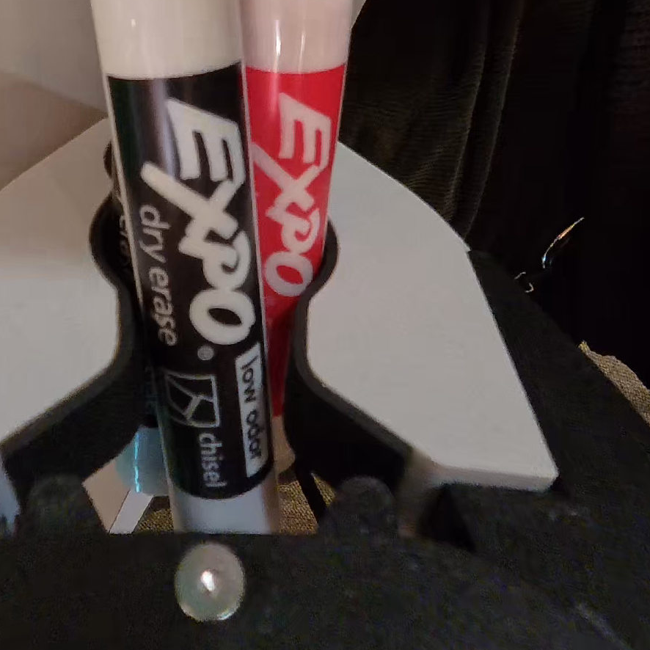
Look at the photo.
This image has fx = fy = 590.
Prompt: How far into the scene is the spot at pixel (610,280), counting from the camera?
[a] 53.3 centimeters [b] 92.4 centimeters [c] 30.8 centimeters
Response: [c]

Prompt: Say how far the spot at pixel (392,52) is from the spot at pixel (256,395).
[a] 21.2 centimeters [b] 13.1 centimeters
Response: [a]

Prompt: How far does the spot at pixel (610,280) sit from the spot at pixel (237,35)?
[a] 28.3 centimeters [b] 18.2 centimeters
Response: [a]

